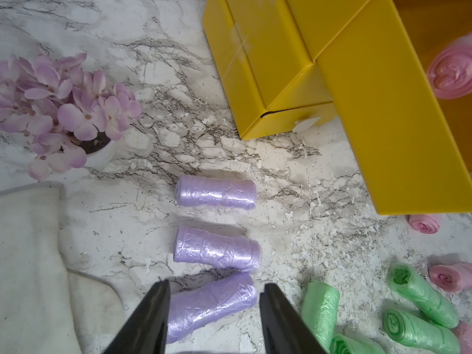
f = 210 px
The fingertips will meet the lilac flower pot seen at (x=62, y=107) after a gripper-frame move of 10.7 cm to the left, 5.9 cm up and 9.1 cm forward.
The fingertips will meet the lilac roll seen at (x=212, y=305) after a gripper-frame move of 0.1 cm to the left, 12.8 cm down and 7.5 cm forward.
